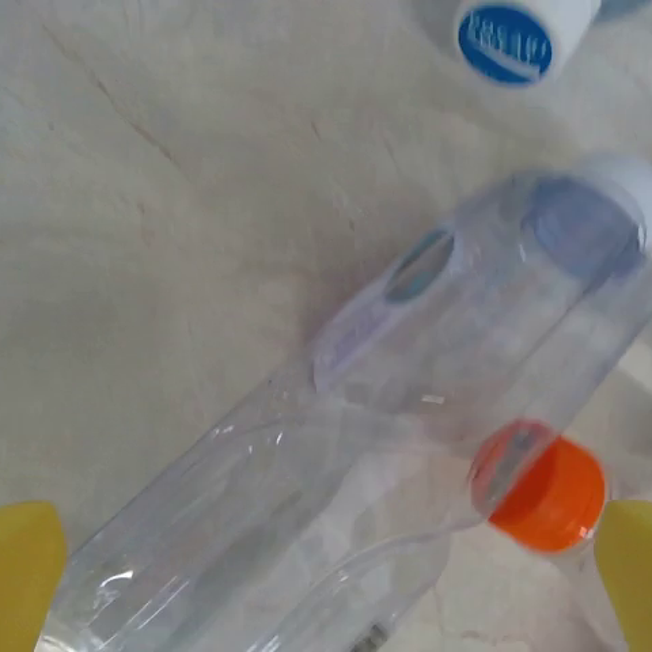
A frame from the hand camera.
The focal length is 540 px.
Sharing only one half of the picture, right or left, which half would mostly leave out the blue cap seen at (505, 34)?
left
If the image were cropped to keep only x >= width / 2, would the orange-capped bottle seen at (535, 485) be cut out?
no
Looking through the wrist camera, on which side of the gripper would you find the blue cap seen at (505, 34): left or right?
right
